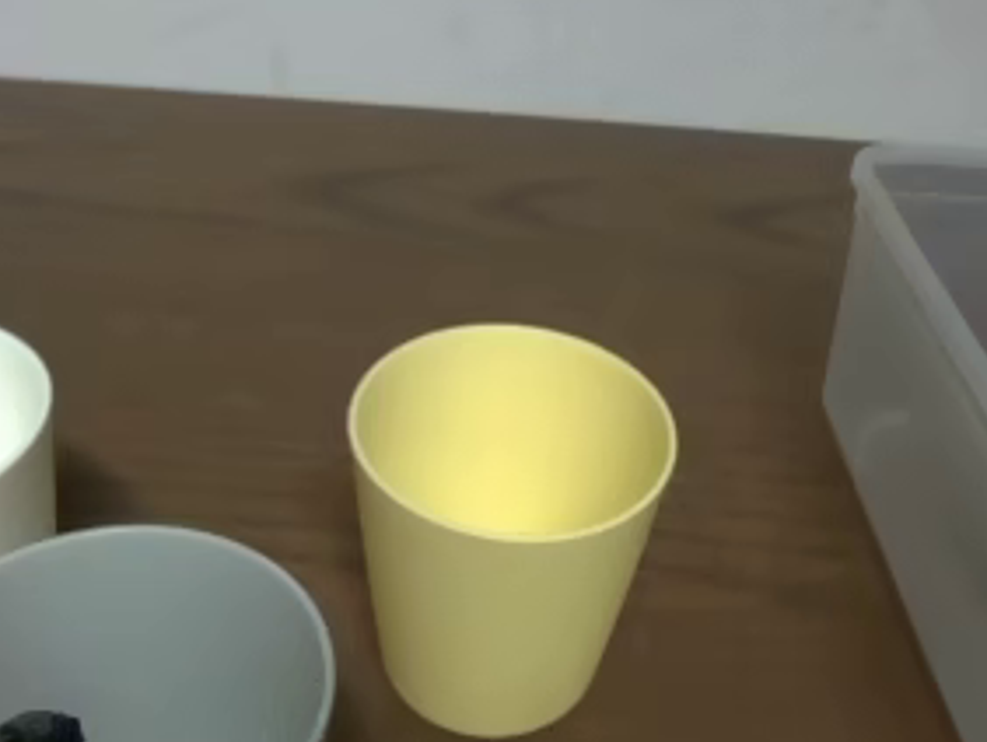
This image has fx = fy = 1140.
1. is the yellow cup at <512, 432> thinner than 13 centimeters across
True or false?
True
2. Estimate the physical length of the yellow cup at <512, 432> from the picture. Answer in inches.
4.0
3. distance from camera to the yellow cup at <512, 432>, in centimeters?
30.2
